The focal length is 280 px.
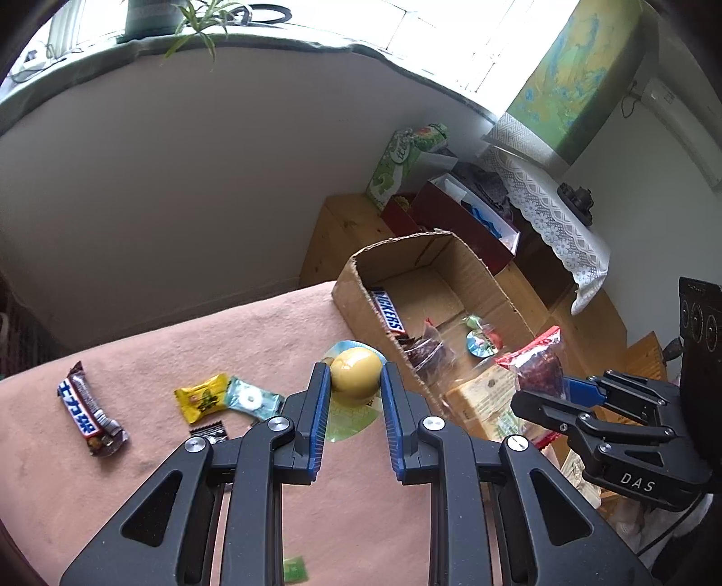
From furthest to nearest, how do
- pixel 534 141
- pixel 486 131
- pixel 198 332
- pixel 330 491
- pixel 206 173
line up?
pixel 534 141
pixel 486 131
pixel 206 173
pixel 198 332
pixel 330 491

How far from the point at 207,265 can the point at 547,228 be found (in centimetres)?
120.0

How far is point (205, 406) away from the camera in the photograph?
176mm

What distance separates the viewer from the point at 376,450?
21.4 cm

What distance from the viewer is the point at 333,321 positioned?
0.269 meters

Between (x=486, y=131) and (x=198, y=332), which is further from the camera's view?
(x=486, y=131)

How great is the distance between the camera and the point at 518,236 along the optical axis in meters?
0.724

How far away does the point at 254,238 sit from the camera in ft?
2.541

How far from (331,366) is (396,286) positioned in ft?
0.696

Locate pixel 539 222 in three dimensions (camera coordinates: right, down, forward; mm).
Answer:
(718, -302, 880)

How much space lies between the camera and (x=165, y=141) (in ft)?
1.227

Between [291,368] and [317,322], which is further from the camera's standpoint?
[317,322]

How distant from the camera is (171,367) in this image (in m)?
0.187

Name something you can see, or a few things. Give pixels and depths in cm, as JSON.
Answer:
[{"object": "yellow ball", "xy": [355, 371], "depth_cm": 11.4}, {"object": "pink cloth", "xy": [190, 343], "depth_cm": 20.4}]

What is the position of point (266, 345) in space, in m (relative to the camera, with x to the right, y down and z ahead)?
(-0.078, 0.039, 0.231)

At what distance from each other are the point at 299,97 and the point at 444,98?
0.448 m

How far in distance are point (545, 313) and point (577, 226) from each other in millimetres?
382

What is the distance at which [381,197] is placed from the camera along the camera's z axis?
0.818 meters
